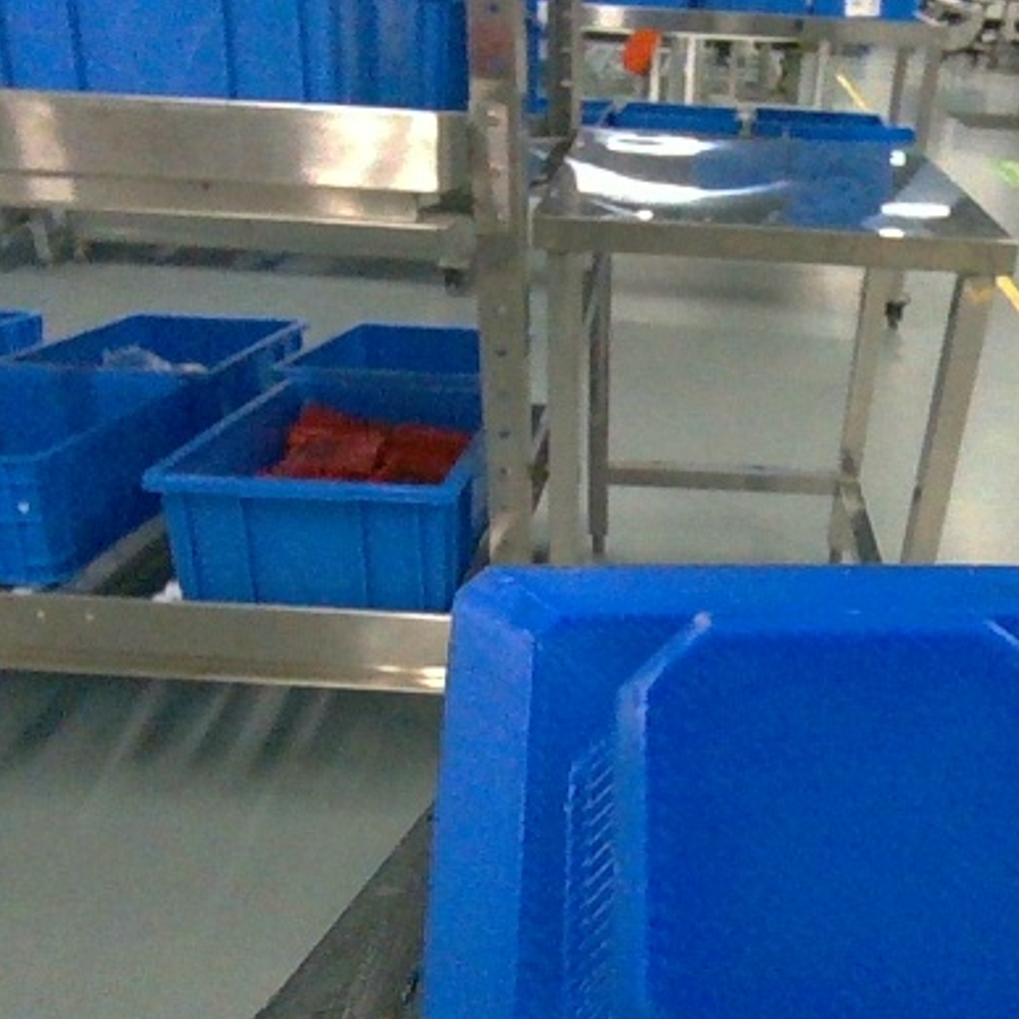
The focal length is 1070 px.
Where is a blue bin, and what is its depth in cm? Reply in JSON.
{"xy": [356, 546], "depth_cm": 122.0}
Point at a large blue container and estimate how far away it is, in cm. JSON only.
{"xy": [799, 883], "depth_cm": 6.4}
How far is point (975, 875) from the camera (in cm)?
6.4
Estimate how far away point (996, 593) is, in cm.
7.2
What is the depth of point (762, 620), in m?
0.067
